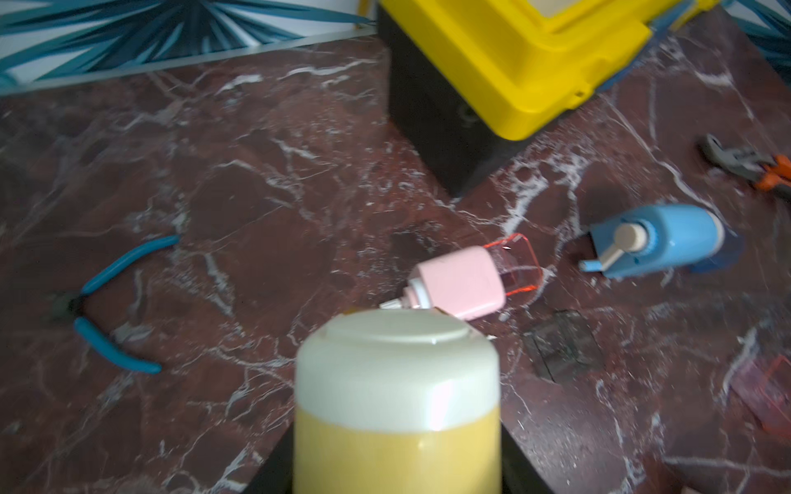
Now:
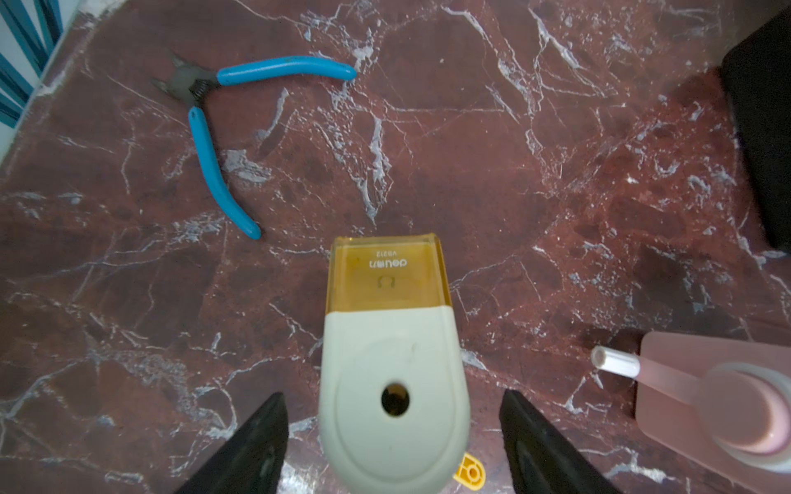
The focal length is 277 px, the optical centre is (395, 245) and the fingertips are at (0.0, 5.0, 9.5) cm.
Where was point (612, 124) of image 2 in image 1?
[347, 178]
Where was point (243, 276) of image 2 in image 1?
[162, 398]
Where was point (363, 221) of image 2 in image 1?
[224, 318]
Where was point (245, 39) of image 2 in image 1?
[92, 255]
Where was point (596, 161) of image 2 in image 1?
[347, 204]
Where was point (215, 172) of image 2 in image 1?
[111, 348]
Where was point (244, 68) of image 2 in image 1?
[101, 275]
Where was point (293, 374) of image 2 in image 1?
[222, 432]
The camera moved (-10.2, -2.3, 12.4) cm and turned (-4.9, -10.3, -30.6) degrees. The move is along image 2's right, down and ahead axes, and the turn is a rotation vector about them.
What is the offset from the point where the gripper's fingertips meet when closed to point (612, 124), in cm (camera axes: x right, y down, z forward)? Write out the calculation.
Same point in image 1: (347, 178)
Lens distortion: small
Without the rotation = (347, 178) rotated by (4.9, 10.3, 30.6) degrees = (442, 151)
Disparity in x = 442 - 612 = -170 px
Pixels from centre = 442 - 395 = 47 px
Depth = (focal length * move right - pixels from centre * move ahead) / disparity = (277 * (-10.2) - 47 * 12.4) / (-170) = (-2825.4 - 582.8) / (-170) = -3408.2 / (-170) = 20.0 cm
Right of the camera ≈ 15.7 cm
Down from the camera ≈ -8.2 cm
From the fingertips = (right, down, depth) - fingertips = (15.7, -8.2, 20.0) - (0.0, 5.0, 9.5) = (15.7, -13.2, 10.5) cm
Between the fingers? no
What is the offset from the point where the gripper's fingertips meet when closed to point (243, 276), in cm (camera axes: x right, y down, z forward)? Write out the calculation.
Same point in image 1: (162, 398)
Lens distortion: small, but non-square pixels can throw off triangulation
Depth ≈ 16.4 cm
Right of the camera = (x - centre x) * depth / focal length = (243 - 395) * 16.4 / 277 = -9.0 cm
Down from the camera = (y - centre y) * depth / focal length = (276 - 245) * 16.4 / 277 = 1.8 cm
From the fingertips = (right, down, depth) - fingertips = (-9.0, 1.8, 16.4) - (0.0, 5.0, 9.5) = (-9.0, -3.2, 6.9) cm
Between the fingers? no
